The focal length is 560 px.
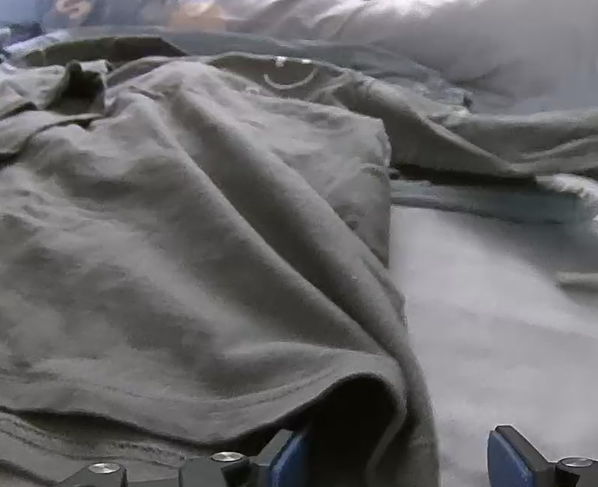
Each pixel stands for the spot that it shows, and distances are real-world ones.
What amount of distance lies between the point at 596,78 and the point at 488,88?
0.219 meters

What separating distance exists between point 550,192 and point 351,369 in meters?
0.306

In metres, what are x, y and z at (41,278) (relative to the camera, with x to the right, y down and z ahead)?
(-0.096, 0.010, 0.196)

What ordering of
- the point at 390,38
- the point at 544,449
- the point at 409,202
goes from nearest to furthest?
the point at 544,449, the point at 409,202, the point at 390,38

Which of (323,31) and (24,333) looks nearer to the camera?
(24,333)

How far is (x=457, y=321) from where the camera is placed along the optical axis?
0.231 m

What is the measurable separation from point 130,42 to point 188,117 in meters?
0.318

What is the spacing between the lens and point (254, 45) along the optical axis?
0.711m

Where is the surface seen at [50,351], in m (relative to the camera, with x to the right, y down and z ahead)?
(-0.081, 0.032, 0.169)

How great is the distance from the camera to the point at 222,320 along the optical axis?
0.582ft

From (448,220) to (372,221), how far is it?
0.103m

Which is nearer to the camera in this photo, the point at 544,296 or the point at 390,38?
the point at 544,296

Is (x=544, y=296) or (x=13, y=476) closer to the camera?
(x=13, y=476)

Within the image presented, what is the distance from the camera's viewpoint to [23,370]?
149mm

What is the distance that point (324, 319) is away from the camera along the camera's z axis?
0.174m

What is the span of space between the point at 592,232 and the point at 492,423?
0.273 metres

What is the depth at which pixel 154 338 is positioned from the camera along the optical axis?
0.174 metres

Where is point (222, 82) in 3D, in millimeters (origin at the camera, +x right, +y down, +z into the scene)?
(-63, -126, 435)

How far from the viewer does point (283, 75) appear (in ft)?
1.651

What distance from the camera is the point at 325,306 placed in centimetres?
17.7

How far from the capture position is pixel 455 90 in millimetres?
669

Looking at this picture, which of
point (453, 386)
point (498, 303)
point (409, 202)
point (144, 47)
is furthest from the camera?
point (144, 47)

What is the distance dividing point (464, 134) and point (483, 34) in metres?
0.448
